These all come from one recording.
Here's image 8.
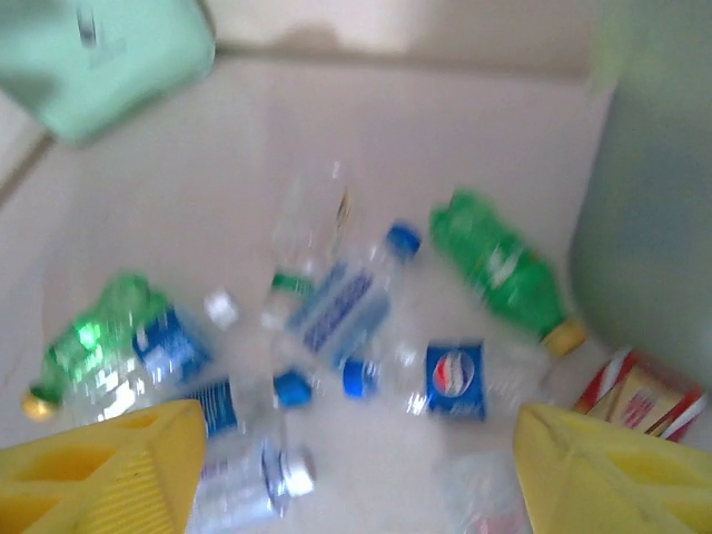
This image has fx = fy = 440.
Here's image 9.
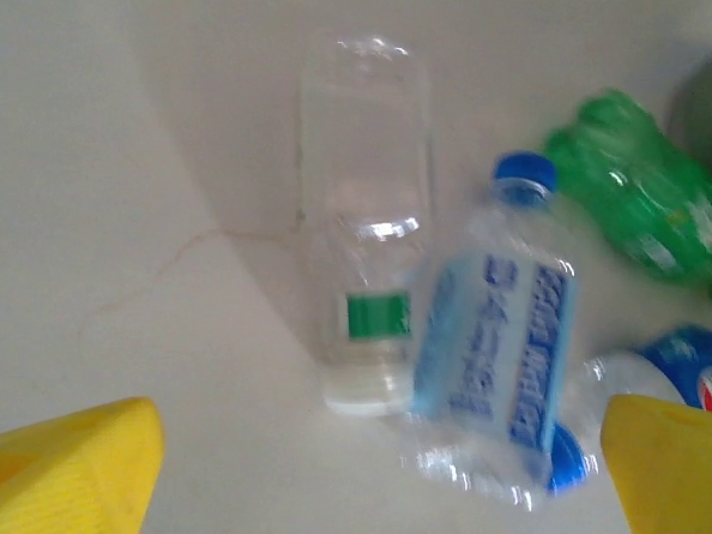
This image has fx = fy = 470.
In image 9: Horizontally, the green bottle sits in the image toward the right.
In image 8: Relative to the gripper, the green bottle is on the right.
